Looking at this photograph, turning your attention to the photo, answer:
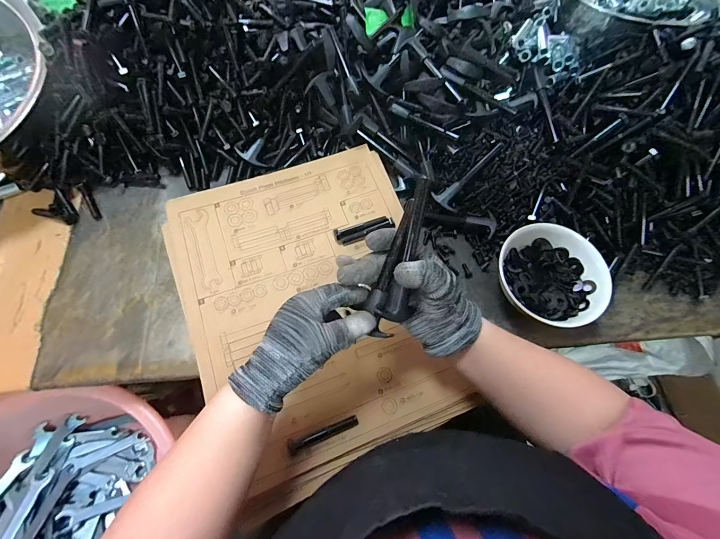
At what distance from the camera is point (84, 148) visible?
1.496 ft

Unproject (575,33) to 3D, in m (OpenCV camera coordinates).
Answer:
(0.353, -0.387, 0.535)

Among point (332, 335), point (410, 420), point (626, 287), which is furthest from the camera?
point (626, 287)

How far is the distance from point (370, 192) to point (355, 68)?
0.205m

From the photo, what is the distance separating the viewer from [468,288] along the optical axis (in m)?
0.455

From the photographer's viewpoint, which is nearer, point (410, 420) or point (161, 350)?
point (410, 420)

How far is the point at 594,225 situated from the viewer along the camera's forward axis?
0.463 meters

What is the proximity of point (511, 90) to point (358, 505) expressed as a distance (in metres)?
0.578

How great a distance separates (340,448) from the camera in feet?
1.144

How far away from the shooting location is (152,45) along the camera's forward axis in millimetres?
425

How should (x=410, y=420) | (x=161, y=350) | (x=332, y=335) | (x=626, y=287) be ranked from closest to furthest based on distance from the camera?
(x=332, y=335) → (x=410, y=420) → (x=161, y=350) → (x=626, y=287)

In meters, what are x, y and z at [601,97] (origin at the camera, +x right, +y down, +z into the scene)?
(0.337, -0.239, 0.456)

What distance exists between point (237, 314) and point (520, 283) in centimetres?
35.6

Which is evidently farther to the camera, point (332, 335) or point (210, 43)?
point (210, 43)

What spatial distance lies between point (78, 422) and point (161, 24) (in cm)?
59.4

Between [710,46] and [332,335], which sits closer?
[332,335]

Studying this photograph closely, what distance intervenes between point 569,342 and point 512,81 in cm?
39.9

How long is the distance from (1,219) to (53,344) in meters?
0.212

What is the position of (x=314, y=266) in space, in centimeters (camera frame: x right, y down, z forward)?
(-6.0, -0.4, 42.9)

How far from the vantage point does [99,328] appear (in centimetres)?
41.1

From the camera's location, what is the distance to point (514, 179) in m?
0.473

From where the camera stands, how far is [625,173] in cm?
43.2

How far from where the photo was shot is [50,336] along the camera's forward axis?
40.5 centimetres
